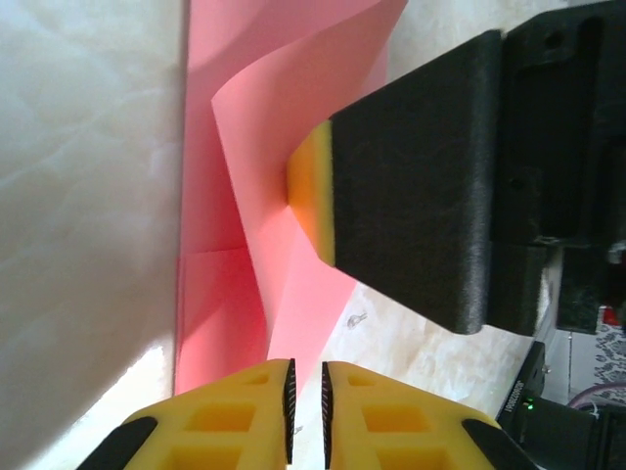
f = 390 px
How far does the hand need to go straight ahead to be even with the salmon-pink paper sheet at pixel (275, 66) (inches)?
about 2.6 in
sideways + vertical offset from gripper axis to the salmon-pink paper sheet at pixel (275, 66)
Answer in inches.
left 0.4 in; up 2.7 in
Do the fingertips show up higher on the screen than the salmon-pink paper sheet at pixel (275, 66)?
no
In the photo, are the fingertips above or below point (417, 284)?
below
